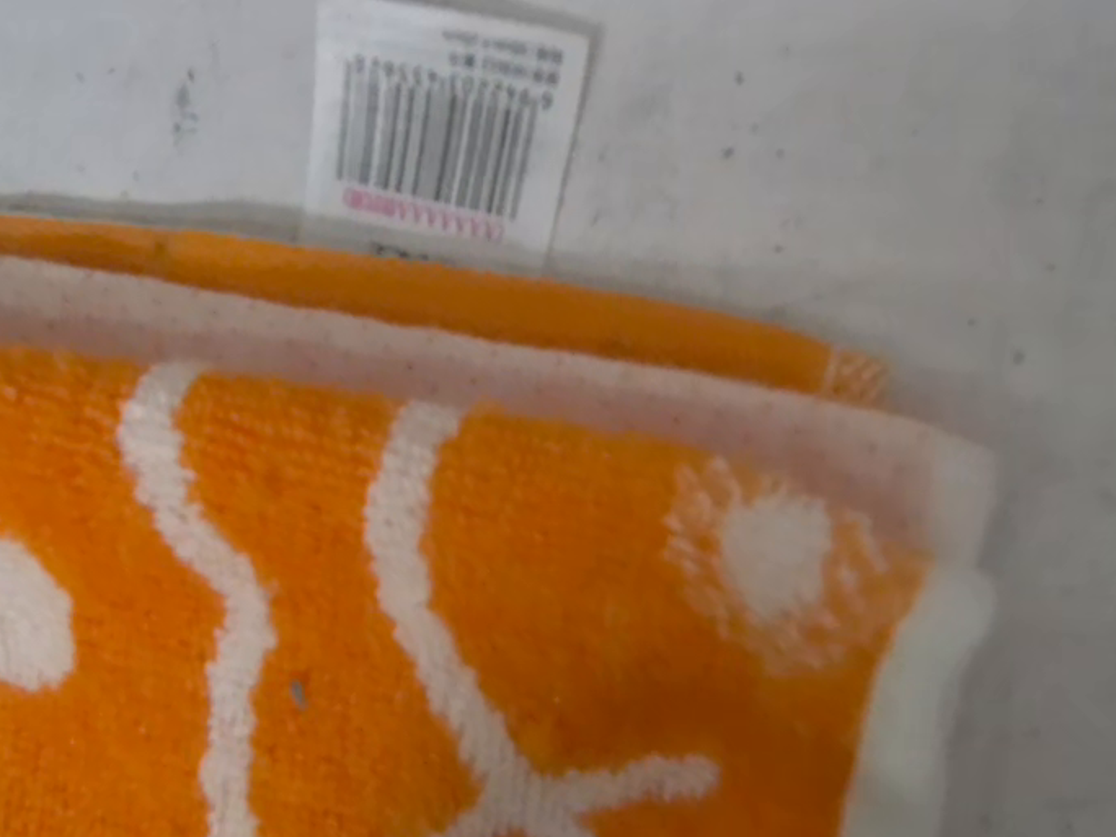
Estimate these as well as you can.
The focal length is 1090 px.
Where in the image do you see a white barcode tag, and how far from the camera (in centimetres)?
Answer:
(447,124), 12 cm
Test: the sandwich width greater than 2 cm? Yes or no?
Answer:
no sandwich in view
